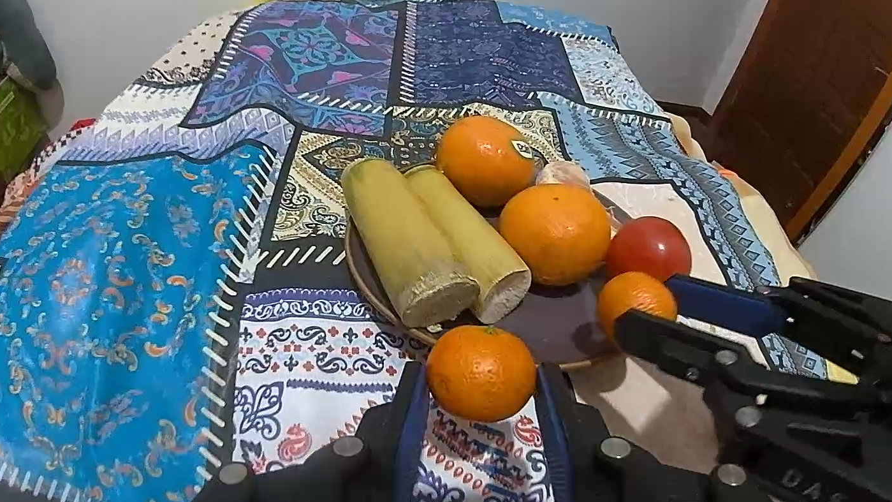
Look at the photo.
> When painting this scene from back to front, would the red tomato at pixel (650, 249) be painted before the small mandarin at pixel (482, 373)?
A: yes
B: no
A
> If something were placed exactly halfway between the red tomato at pixel (650, 249) and the small mandarin at pixel (482, 373), would it appear to the right of the red tomato at pixel (650, 249)?
A: no
B: yes
A
> If a grayscale depth render shows close things white and distant things black, which would be blacker, the red tomato at pixel (650, 249) or the small mandarin at pixel (482, 373)?
A: the small mandarin
B: the red tomato
B
> The small mandarin at pixel (482, 373) is not as close as the red tomato at pixel (650, 249) to which side edge of the photo, right or left?
A: left
B: right
B
> Scanning the photo bottom row first and moving up, which gets encountered later, the small mandarin at pixel (482, 373) or the red tomato at pixel (650, 249)?
A: the small mandarin
B: the red tomato
B
